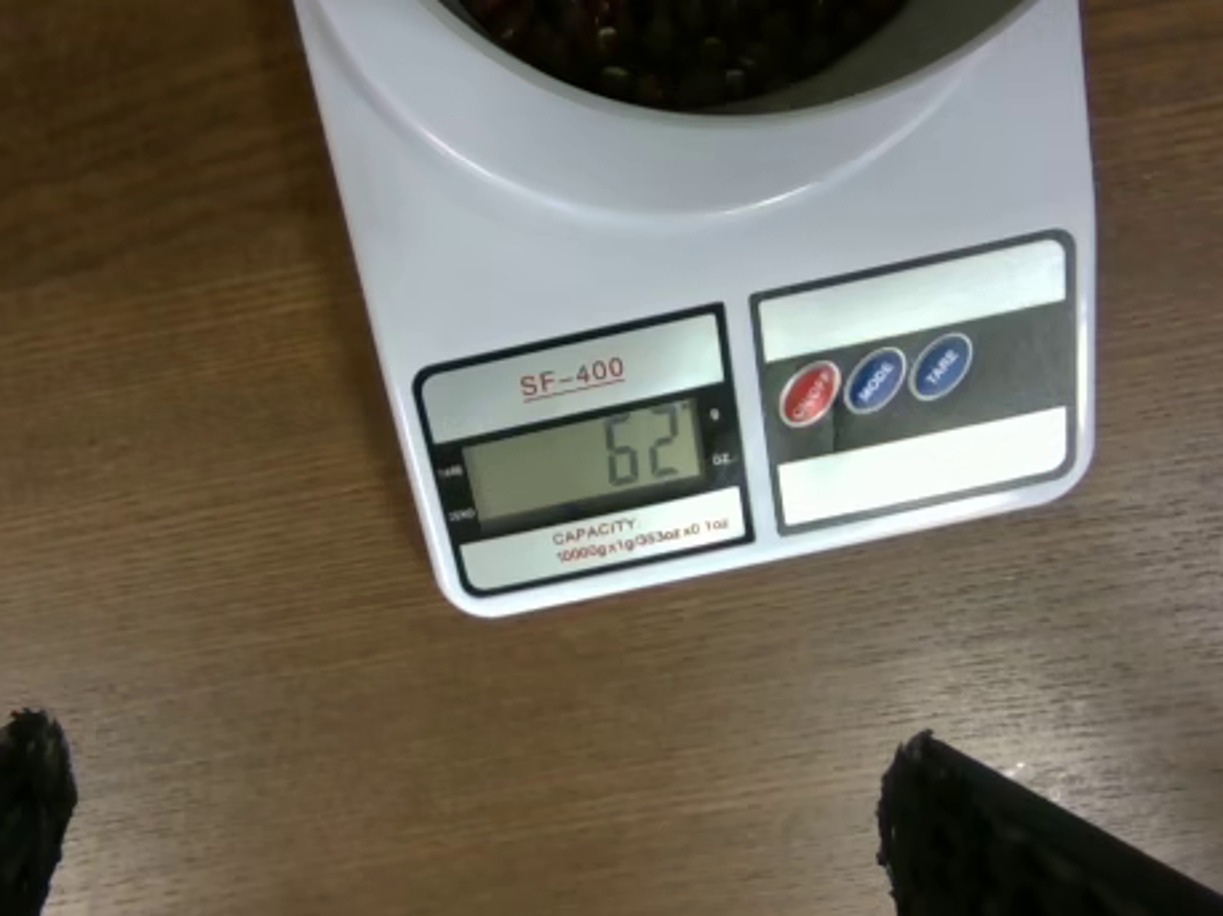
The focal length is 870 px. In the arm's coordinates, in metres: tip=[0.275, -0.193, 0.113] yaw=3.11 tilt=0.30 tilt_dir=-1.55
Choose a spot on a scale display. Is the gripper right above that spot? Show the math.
Scale display: at (612, 455)
Spot straight below the gripper: (496, 548)
Error right in the image ≈ 0.025 m
Error up in the image ≈ 0.022 m
Image right, in the arm's axes = (cos(yaw), sin(yaw)) = (cos(3.11), sin(3.11)) = (-1.000, 0.032)
Image up, in the arm's axes = (-sin(yaw), cos(yaw)) = (-0.032, -1.000)
Move = error right · image right + error up · image up = 0.025 · (-1.000, 0.032) + 0.022 · (-0.032, -1.000) = (-0.026, -0.021) m
Target = tip + move = (0.275, -0.193) + (-0.026, -0.021) = (0.249, -0.214) m
Distance to move = √((-0.026)² + (-0.021)²) = 0.033 m
Lined up (within 0.02 m)? 0.033 ≥ 0.02, so no
